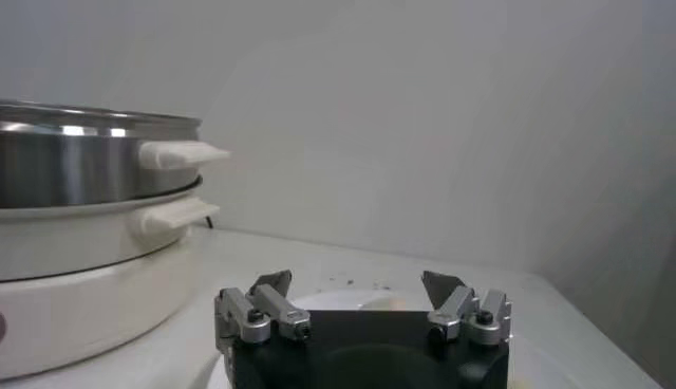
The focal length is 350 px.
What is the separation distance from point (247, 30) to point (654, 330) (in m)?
0.922

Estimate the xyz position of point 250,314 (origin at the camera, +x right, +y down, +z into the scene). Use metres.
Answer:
(-0.038, 0.048, 0.146)

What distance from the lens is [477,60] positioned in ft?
1.920

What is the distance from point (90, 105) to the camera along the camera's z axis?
712 mm

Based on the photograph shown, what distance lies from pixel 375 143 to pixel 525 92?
0.265 m

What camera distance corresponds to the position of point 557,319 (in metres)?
0.486

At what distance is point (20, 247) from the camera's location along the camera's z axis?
0.868 feet

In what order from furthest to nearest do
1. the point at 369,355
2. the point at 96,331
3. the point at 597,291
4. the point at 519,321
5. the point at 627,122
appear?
the point at 597,291 → the point at 627,122 → the point at 519,321 → the point at 96,331 → the point at 369,355

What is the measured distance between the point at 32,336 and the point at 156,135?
0.622 feet

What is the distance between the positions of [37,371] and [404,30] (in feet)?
2.081

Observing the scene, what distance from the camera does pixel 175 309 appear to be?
39.2 cm

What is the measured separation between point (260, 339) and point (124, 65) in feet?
2.443

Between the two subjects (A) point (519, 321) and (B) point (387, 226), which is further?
(B) point (387, 226)

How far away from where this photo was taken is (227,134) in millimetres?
675

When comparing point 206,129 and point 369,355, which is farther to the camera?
point 206,129

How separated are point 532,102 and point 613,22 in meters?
0.161

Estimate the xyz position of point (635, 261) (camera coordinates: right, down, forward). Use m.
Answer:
(0.523, 0.112, 0.619)

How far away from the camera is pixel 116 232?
30.4cm

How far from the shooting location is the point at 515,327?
452 mm

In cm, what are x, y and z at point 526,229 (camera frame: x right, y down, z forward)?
(33.5, 5.7, 63.3)

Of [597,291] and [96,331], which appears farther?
[597,291]

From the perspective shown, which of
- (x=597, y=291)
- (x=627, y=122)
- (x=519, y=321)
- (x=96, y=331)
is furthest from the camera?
(x=597, y=291)

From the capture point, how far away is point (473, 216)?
640 mm
